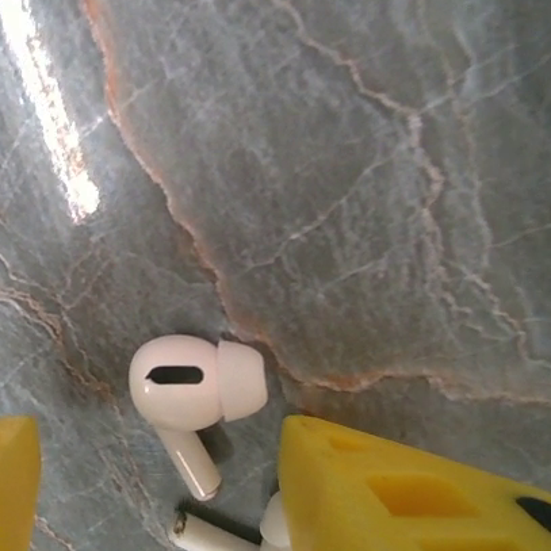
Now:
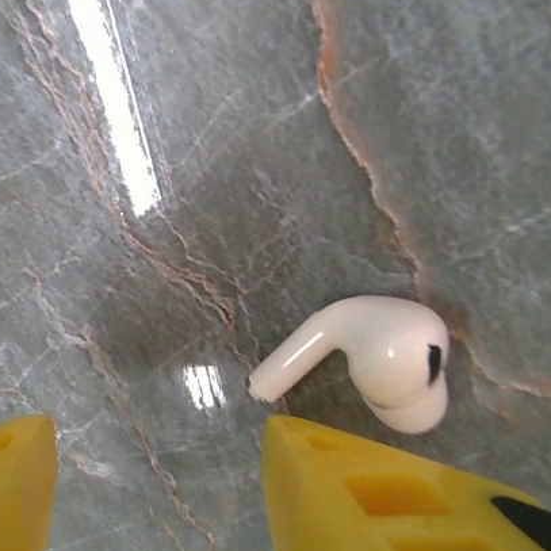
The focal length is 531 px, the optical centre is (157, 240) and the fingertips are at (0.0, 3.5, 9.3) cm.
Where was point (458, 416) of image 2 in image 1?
[273, 415]
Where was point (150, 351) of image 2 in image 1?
out of view
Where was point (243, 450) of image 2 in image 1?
[87, 460]
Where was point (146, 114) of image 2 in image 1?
out of view
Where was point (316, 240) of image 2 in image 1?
[124, 254]
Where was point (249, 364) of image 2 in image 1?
[81, 377]
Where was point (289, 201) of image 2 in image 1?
[95, 218]
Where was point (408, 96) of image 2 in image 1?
[187, 115]
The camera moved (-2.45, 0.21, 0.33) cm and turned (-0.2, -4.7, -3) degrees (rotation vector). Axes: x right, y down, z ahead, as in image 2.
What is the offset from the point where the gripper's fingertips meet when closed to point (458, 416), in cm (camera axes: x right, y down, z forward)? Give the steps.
Match in image 1: (273, 415)
Lens distortion: small
Without the rotation = (273, 415) rotated by (0.2, 4.7, 3) degrees = (310, 424)
Shift in x = 310 − 458 = -148 px
Pixels from centre = 310 − 157 = 153 px
Depth = (focal length × move right − pixels from centre × move ahead) / shift = (531 × (-2.45) − 153 × 0.33) / (-148) = (-1300.95 − 50.49) / (-148) = -1351.44 / (-148) = 9.1 cm
Right of the camera = (x − centre x) × depth / focal length = (458 − 157) × 9.1 / 531 = 5.2 cm
Down from the camera = (y − centre y) × depth / focal length = (416 − 240) × 9.1 / 531 = 3.0 cm
Offset = (right, down, depth) − fingertips = (5.2, 3.0, 9.1) − (0.0, 3.5, 9.3) = (5.2, -0.5, -0.2) cm
Between the fingers? no
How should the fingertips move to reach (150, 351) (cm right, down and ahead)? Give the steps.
Match in image 1: out of view, so can't triangulate
Estimated depth ≈ 10.3 cm
Right of the camera = (x − centre x) × depth / focal length = (150 − 157) × 10.3 / 531 = -0.1 cm
Down from the camera = (y − centre y) × depth / focal length = (351 − 240) × 10.3 / 531 = 2.2 cm
Offset = (right, down, depth) − fingertips = (-0.1, 2.2, 10.3) − (0.0, 3.5, 9.3) = (-0.1, -1.3, 1.0) cm
Between the fingers? maybe
